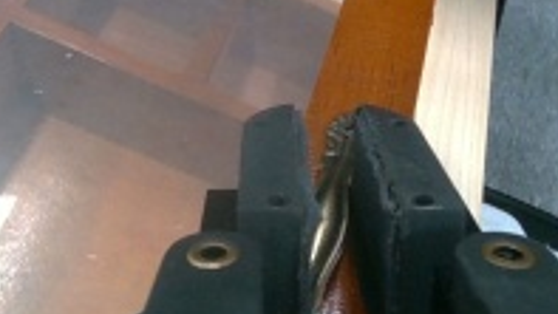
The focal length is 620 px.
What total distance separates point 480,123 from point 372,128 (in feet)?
0.737

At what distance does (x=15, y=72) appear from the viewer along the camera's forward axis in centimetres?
16.9

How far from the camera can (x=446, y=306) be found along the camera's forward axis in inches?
3.11

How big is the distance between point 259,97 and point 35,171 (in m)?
0.060

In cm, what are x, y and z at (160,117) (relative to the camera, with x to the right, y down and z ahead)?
(-3.2, -1.1, 16.2)

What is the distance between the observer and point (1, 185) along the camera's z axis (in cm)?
14.4

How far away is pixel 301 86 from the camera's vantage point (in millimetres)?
169

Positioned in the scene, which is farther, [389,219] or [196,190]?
[196,190]

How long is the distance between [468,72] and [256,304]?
286 mm

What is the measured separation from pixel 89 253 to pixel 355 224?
62 millimetres

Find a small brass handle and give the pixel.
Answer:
(327, 216)

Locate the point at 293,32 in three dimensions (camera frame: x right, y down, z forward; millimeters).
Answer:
(4, -37, 178)

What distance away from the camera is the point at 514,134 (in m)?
1.354

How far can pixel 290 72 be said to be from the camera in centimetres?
17.1

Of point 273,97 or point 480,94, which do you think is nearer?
point 273,97

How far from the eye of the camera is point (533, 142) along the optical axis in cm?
136.1

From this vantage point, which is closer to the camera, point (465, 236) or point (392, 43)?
point (465, 236)

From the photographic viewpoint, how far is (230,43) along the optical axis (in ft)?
0.579
